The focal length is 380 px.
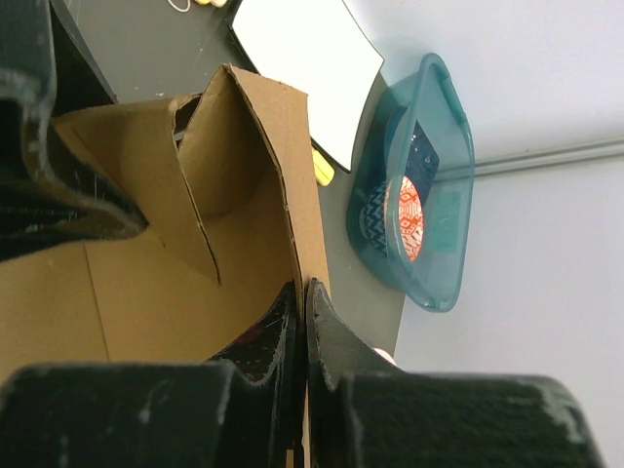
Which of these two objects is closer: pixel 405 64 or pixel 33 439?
pixel 33 439

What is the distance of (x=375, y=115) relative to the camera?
58.0 cm

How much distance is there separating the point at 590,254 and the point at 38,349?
66.9cm

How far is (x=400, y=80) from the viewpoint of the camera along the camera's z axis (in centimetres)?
59.3

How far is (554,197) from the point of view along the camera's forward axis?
642 mm

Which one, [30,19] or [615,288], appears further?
[615,288]

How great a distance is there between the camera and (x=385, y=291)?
0.577m

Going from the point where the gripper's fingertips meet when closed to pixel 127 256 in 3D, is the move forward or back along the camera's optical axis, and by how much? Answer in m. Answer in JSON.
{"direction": "forward", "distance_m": 0.073}

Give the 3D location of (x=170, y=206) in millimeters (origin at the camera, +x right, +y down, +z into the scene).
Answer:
(-53, -12, 143)

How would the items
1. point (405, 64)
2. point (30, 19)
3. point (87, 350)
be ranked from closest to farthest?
point (30, 19), point (87, 350), point (405, 64)

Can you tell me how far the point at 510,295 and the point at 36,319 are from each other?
60.0 centimetres

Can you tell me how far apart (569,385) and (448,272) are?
8.40 inches

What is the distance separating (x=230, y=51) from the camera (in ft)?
1.182

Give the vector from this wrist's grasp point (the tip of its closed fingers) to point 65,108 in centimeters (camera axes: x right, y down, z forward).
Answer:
(-9.5, -7.2, 0.2)

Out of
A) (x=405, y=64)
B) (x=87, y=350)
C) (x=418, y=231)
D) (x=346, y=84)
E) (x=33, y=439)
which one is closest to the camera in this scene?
(x=33, y=439)

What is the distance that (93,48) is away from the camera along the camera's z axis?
0.858 feet

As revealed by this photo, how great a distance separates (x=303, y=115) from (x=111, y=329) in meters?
0.187

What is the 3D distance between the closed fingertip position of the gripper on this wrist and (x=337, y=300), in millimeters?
335

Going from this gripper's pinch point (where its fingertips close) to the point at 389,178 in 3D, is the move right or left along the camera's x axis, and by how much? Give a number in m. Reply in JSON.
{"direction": "right", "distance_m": 0.097}

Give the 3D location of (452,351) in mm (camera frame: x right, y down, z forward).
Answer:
(220, 178, 592)

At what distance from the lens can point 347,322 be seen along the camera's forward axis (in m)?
0.490

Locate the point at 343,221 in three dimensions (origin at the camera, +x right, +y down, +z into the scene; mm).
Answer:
(41, -20, 499)

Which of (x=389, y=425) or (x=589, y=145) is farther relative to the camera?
(x=589, y=145)

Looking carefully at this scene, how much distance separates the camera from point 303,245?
0.140m

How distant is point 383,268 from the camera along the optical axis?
515mm

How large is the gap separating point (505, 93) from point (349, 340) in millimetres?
662
